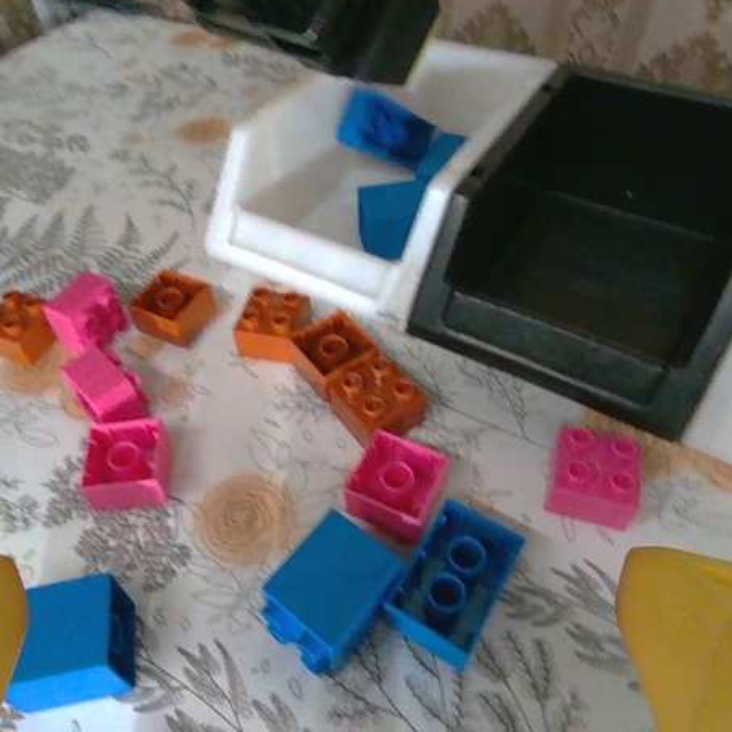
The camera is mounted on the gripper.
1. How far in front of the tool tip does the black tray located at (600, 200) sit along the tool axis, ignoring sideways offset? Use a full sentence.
The approach depth from the fingertips to the black tray located at (600, 200) is about 0.306 m.
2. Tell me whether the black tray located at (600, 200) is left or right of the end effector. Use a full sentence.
Horizontally, the black tray located at (600, 200) is offset from the gripper to the right.
